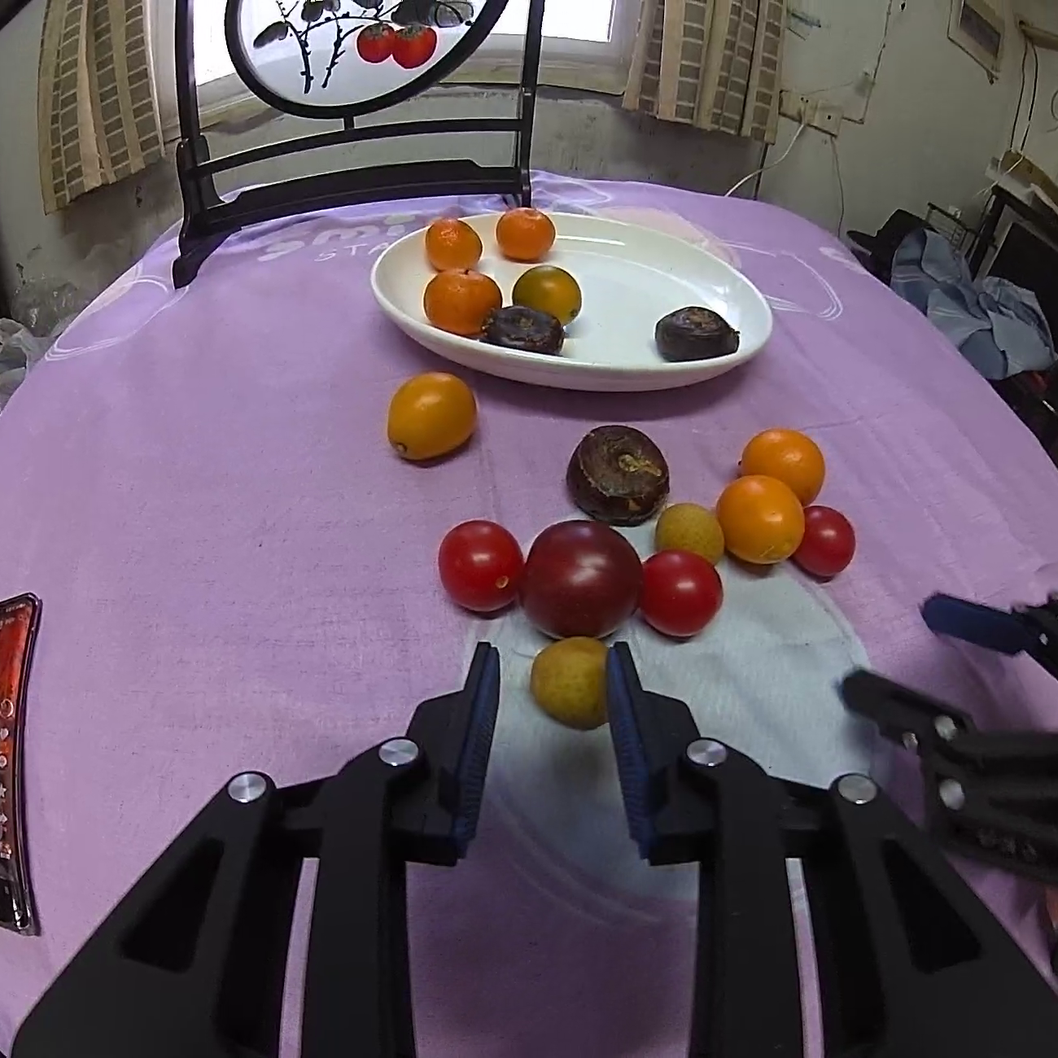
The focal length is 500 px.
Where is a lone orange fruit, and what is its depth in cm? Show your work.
Position in the image: (430, 413)
Edge pixels: (387, 417), (478, 417)
Size in pixels = 478 - 387 = 91 px
True size: about 3.9 cm
Distance = focal length * true size / size in pixels = 500 * 3.9 / 91 = 21.4 cm
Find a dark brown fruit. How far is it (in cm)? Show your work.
Position in the image: (618, 474)
Edge pixels: (573, 453), (665, 499)
Size in pixels = sqrt((665 - 573)^2 + (499 - 453)^2) = 103 px
True size: about 4.1 cm
Distance = focal length * true size / size in pixels = 500 * 4.1 / 103 = 19.9 cm
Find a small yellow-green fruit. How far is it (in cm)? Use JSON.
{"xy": [570, 682], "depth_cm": 14.0}
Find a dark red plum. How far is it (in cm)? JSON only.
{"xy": [581, 576], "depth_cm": 14.8}
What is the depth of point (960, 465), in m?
0.257
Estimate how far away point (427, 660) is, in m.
0.160
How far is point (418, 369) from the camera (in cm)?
25.4
